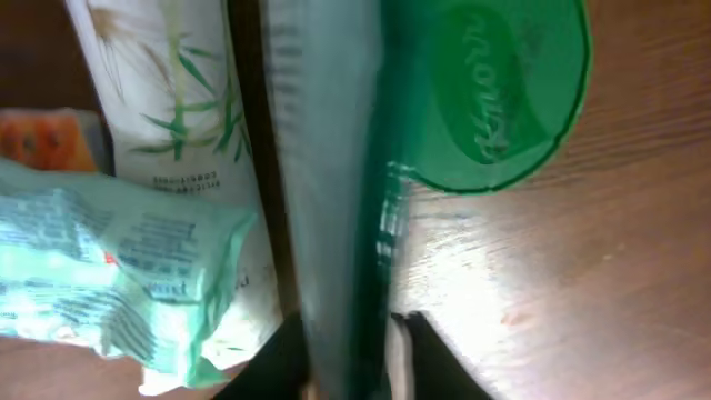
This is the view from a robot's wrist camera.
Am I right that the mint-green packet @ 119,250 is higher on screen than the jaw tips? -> Yes.
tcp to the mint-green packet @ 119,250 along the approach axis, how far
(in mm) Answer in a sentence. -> The forward offset of the mint-green packet @ 119,250 from the gripper's fingertips along the tool axis is 23 millimetres.
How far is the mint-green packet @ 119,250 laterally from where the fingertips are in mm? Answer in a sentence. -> To line the gripper up with the mint-green packet @ 119,250, it needs to move 73 millimetres left.
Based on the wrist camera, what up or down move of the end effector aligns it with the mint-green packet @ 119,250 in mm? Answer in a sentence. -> In the gripper's frame, the mint-green packet @ 119,250 sits relative to its pointing line, up or down, at 10 millimetres up.
